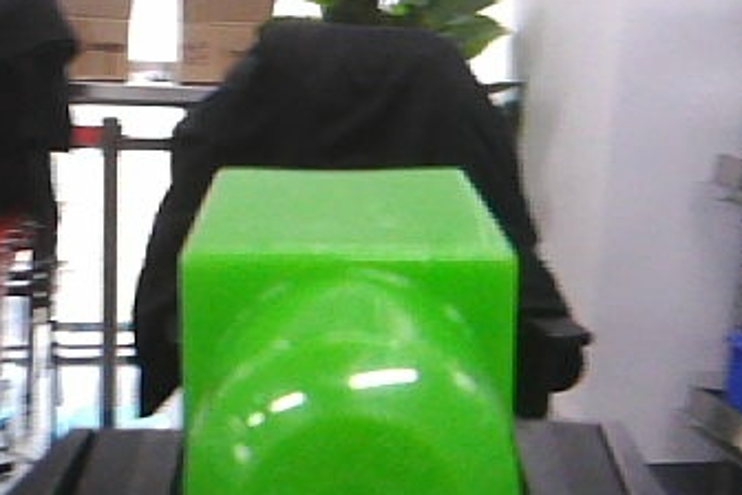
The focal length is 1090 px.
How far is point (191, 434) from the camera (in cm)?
9.4
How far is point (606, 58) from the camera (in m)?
2.340
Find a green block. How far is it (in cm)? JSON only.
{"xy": [347, 299], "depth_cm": 9.7}
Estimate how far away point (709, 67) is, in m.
2.320
